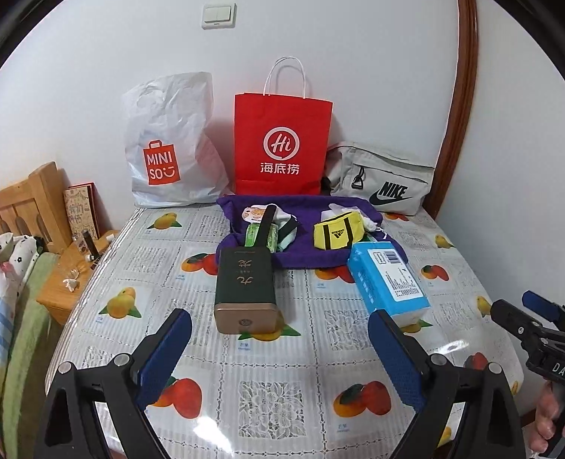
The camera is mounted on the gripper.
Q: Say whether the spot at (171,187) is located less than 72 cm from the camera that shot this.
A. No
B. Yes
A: B.
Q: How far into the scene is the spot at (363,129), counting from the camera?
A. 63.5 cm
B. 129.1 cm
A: A.
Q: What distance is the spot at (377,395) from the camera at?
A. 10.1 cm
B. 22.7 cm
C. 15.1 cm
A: B.
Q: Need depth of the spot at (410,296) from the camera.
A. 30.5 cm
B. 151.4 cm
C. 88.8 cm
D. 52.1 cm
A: A.
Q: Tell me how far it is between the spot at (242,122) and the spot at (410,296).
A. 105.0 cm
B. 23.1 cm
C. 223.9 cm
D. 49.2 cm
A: D.
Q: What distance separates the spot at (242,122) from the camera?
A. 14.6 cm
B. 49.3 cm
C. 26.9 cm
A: B.
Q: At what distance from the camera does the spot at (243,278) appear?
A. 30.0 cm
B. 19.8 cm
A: A.
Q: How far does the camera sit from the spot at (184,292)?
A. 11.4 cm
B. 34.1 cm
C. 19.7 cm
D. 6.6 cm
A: B.
